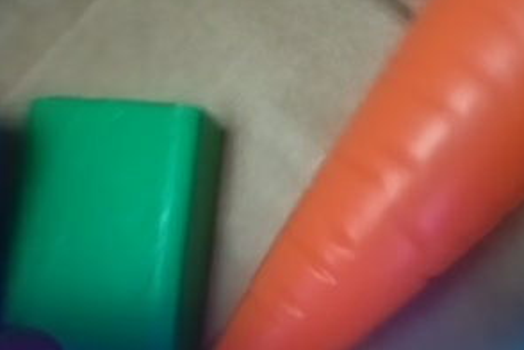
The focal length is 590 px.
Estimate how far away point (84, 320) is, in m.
0.090
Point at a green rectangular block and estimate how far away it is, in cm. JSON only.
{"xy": [118, 277], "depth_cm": 9.0}
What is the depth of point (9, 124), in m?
0.106
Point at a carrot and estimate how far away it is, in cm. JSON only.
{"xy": [464, 152], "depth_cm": 7.8}
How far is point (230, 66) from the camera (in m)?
0.105
